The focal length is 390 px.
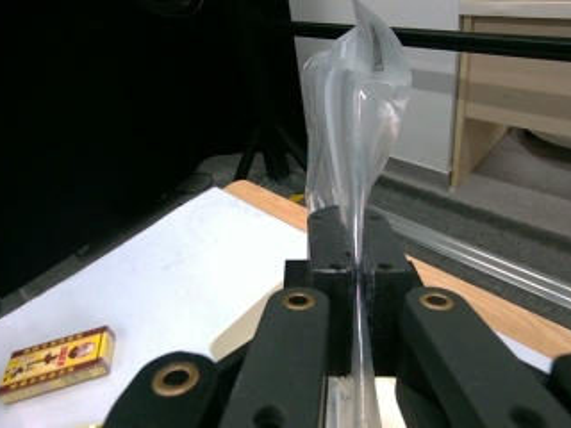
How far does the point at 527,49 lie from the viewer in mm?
827

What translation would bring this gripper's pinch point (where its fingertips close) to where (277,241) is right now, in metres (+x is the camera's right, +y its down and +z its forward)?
(-0.027, 0.037, 0.498)

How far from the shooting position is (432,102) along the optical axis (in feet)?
4.595

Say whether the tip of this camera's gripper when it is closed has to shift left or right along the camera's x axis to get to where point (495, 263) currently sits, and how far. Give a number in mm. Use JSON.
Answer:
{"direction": "right", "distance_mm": 667}

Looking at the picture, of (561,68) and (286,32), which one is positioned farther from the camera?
(286,32)

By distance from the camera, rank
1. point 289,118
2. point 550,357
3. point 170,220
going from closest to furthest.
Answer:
1. point 550,357
2. point 170,220
3. point 289,118

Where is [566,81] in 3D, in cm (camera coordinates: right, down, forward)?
(83.2, -39.4, 108.7)

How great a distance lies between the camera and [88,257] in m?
1.659

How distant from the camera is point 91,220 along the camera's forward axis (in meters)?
1.527

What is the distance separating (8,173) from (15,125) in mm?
158

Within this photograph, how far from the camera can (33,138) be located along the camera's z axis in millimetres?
1268

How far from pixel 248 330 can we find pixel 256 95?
130.2 centimetres

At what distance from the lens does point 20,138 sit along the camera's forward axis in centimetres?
124.6

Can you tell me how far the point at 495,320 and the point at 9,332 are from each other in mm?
654

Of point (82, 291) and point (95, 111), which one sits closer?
point (82, 291)

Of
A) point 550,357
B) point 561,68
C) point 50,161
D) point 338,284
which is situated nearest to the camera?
point 338,284

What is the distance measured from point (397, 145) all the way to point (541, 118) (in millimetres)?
560

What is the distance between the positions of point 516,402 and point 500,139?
6.610ft

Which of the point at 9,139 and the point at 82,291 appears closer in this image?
the point at 82,291

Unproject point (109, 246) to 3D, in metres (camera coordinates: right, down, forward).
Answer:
(-0.728, 0.138, 1.660)

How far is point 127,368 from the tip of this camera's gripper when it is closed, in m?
0.465

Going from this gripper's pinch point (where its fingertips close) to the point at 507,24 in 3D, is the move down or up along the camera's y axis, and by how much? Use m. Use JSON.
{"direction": "up", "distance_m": 0.565}

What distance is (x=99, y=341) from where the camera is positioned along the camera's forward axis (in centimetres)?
49.4

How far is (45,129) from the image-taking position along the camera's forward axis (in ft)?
4.211

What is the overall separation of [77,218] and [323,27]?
1.113 meters

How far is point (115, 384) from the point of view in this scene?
1.545 feet

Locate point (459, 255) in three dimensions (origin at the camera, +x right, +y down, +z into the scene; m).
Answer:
(0.589, 0.142, 1.274)
